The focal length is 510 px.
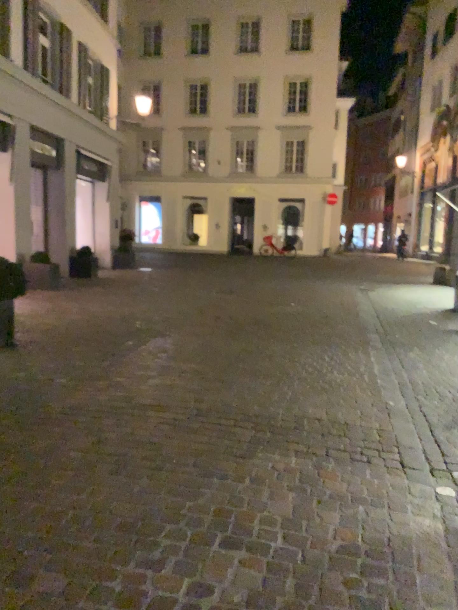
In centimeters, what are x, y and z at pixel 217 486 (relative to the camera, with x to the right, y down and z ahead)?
(-6, 98, 267)

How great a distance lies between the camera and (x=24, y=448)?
10.1 feet

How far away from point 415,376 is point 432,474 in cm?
196

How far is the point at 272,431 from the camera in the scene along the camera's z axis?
3.41 m

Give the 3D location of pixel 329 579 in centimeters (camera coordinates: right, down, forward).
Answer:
(40, 112, 203)

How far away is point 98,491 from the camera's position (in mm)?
2594

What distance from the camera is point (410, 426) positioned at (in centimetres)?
364

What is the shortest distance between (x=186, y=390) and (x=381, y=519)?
2014mm

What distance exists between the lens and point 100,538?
2.21 m

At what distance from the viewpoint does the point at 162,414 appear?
3621 millimetres

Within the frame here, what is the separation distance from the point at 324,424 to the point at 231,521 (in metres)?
1.40

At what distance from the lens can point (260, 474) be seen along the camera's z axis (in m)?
2.82

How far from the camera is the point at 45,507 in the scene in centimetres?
244

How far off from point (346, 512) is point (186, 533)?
79 cm

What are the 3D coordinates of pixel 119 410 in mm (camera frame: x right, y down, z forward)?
(-786, 806, 3693)

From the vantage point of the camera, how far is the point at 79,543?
85.7 inches
